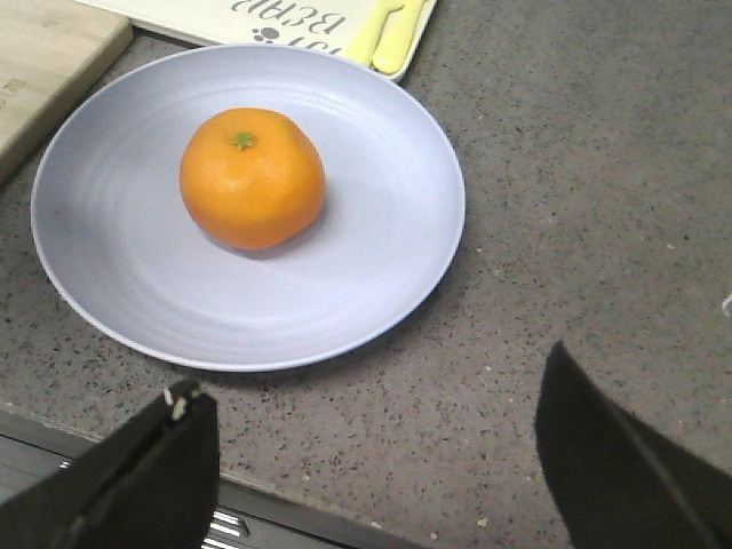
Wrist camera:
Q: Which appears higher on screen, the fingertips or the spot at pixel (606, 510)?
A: The fingertips are higher in the image.
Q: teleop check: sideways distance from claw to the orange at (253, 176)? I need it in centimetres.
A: 5.7 cm left, more or less.
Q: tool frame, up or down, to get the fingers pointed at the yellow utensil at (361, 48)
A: It's up in the gripper's frame.
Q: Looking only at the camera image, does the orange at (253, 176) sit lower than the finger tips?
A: No.
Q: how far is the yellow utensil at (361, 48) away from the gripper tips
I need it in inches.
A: Estimated at 13.8 in.
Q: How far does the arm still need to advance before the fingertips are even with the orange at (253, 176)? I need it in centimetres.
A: About 16.9 cm.
